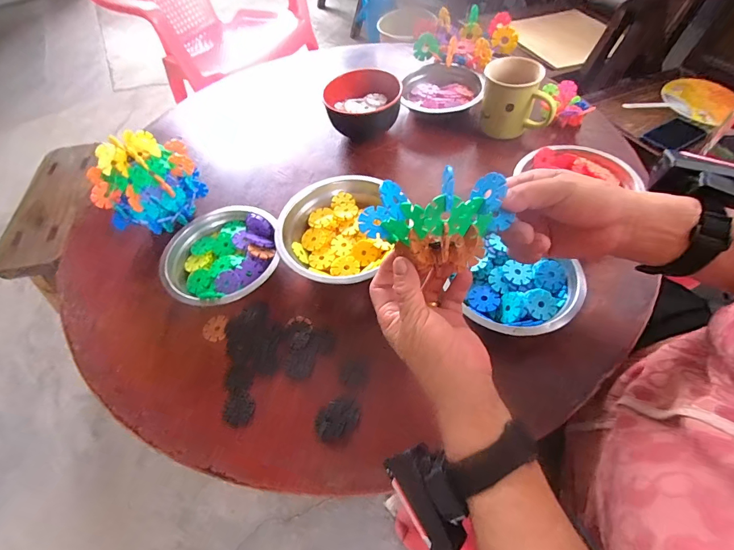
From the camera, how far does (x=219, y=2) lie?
1.881 metres

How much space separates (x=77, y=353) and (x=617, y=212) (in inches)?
22.11

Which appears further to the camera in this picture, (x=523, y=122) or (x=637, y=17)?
(x=637, y=17)

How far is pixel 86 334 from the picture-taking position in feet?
1.441

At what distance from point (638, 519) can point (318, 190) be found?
0.431 m

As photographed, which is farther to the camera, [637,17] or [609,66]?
[609,66]

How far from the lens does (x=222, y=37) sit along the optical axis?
3.940ft

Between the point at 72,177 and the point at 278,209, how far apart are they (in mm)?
588

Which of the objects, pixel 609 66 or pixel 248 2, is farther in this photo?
pixel 248 2

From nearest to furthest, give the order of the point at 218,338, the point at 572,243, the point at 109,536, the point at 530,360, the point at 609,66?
the point at 572,243 → the point at 530,360 → the point at 218,338 → the point at 109,536 → the point at 609,66

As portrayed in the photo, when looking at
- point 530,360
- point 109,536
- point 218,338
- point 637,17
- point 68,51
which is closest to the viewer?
point 530,360

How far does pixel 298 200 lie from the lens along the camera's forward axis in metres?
0.483

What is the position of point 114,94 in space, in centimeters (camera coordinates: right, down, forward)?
(-104.5, -74.6, 157.8)

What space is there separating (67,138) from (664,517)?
1871 mm

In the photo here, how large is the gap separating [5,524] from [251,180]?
2.939ft

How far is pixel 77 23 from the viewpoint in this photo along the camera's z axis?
1.928 metres

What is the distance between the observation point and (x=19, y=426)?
0.906m

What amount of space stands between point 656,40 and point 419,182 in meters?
0.962

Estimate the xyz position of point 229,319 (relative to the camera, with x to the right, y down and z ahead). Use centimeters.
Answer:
(-16.0, 5.2, 44.4)

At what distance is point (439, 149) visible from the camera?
1.962 ft

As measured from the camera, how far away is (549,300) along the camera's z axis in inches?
15.52

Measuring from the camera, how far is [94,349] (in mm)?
428

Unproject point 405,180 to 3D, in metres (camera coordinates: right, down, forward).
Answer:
(0.055, -0.137, 0.554)
